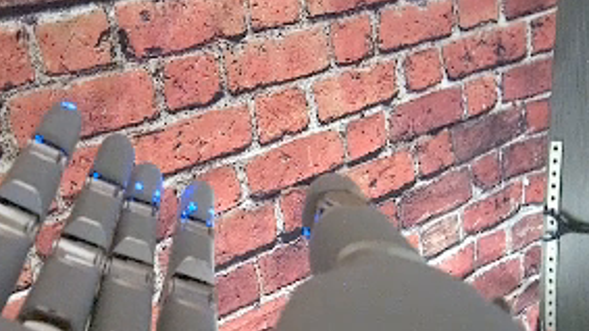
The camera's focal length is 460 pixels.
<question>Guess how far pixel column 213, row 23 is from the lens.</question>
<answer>It's 0.63 meters away.</answer>
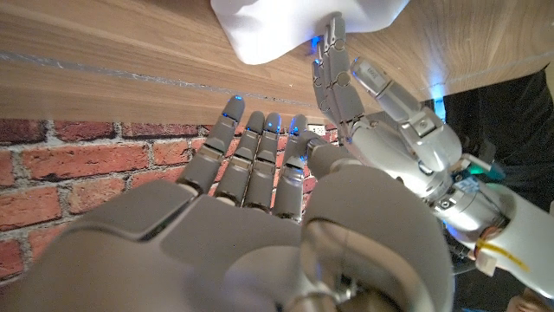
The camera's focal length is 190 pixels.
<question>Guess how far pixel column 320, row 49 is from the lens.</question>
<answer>It's 0.22 meters away.</answer>
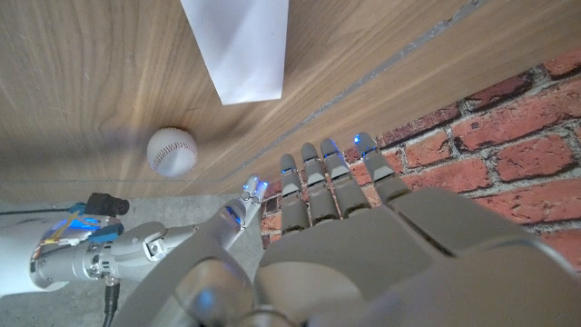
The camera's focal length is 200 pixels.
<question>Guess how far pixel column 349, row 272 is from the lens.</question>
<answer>It's 0.06 meters away.</answer>
